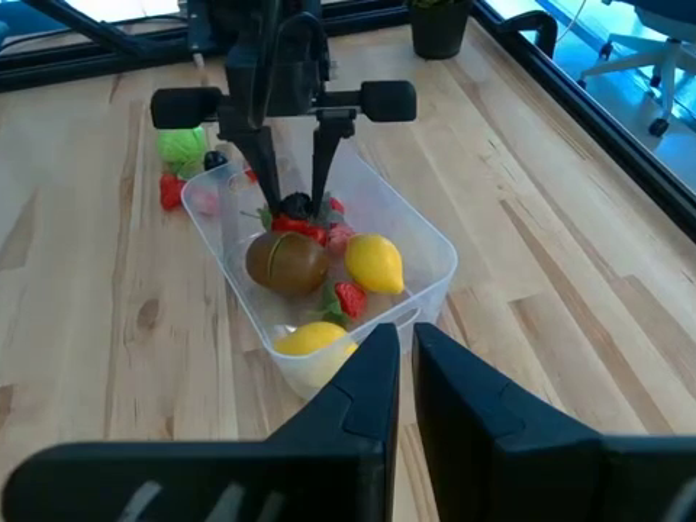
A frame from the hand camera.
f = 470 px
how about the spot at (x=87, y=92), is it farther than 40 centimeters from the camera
yes

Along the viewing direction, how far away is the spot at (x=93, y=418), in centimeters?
34.5 centimeters

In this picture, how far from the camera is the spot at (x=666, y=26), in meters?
1.777 meters

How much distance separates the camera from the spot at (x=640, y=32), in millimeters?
2168 millimeters

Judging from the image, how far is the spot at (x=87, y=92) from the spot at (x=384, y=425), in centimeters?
73.1 centimeters

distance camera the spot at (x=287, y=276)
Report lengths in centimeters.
35.6 centimeters

